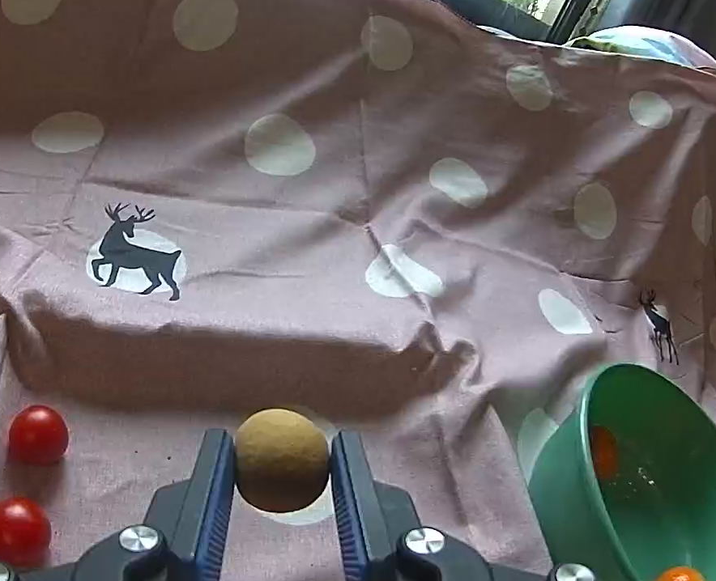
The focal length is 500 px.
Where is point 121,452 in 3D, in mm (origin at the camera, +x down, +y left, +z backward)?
(78, 113, -211)

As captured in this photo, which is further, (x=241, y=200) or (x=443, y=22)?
(x=443, y=22)

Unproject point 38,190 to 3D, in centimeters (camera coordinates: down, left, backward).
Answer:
(-8.0, 23.7, -31.3)

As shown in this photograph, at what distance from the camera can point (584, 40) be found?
685 millimetres

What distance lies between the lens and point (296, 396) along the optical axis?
0.273 metres

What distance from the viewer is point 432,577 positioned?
7.1 centimetres

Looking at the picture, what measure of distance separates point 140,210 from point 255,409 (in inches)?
7.07

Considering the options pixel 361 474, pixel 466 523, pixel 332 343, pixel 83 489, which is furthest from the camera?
pixel 332 343

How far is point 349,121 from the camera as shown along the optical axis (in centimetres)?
48.0

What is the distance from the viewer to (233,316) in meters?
0.269

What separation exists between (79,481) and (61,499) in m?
0.013

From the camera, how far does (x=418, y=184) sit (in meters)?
0.490

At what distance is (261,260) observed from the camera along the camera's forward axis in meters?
0.351

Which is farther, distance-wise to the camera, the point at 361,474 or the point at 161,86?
the point at 161,86

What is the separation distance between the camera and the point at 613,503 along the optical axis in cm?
30.8

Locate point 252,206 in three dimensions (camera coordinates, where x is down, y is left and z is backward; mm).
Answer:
(-68, 84, -392)

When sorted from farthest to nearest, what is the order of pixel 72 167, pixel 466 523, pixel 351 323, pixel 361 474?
pixel 72 167 > pixel 351 323 > pixel 466 523 > pixel 361 474

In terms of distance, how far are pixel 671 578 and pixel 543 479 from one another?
0.429ft

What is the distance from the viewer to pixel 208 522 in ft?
0.265

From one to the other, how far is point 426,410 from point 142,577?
23.7cm

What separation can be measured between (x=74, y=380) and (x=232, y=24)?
0.388 m

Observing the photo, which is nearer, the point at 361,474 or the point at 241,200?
the point at 361,474

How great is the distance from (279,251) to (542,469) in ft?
0.777
